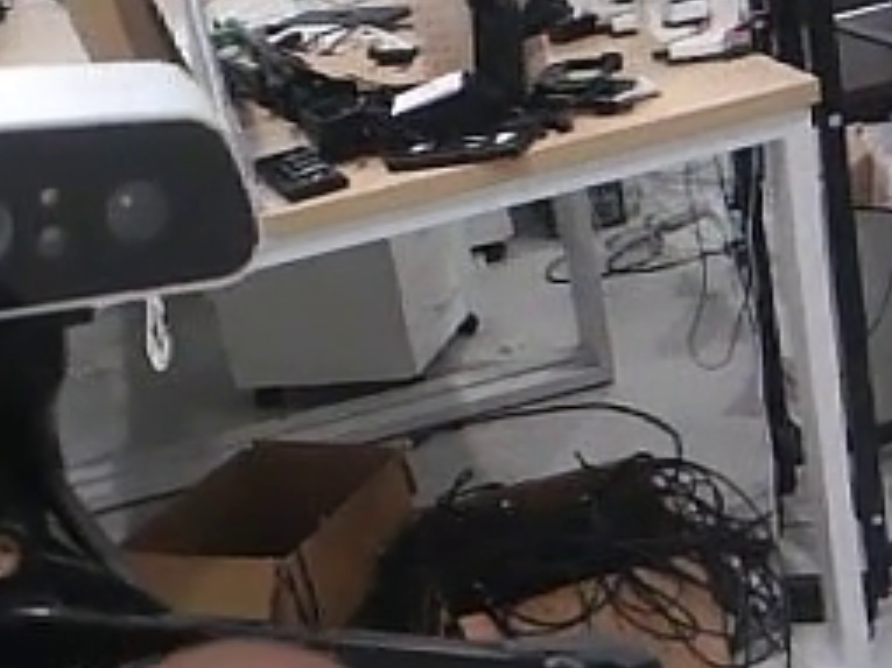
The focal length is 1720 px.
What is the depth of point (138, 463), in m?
3.072
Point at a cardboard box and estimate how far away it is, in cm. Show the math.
Pixel: (334, 505)
Edges: (138, 529), (393, 538)
Apparent size = √((393 - 138)² + (538 - 529)²) = 255 px
True size ≈ 33.3 cm
Depth = focal length · true size / apparent size = 1720 · 33.3 / 255 = 224.6 cm
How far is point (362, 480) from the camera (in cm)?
232.7
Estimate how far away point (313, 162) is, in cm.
182.7
